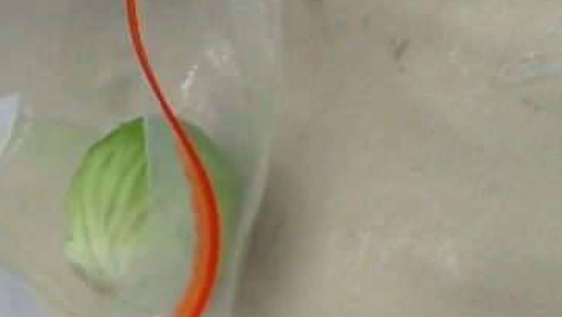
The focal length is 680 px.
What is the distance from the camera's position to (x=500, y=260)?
0.981 feet

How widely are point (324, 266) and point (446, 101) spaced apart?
3.86 inches

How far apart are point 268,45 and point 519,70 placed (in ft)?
0.460

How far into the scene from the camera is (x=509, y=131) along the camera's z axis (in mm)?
313

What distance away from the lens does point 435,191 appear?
323mm

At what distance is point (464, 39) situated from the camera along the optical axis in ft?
1.104

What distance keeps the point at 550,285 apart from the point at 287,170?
0.142 meters

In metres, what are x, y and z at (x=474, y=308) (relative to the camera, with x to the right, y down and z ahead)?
(0.081, 0.065, 0.299)

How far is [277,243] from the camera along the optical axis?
36.1 cm

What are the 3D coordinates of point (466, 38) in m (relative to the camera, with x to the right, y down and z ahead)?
(0.085, -0.056, 0.336)

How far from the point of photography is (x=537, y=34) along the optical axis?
1.044 feet

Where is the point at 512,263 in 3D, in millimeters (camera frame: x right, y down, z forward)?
(95, 44, 296)

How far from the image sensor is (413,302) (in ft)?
1.028

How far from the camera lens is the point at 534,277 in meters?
0.289

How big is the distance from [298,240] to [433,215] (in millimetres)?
72

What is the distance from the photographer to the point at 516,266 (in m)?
0.294
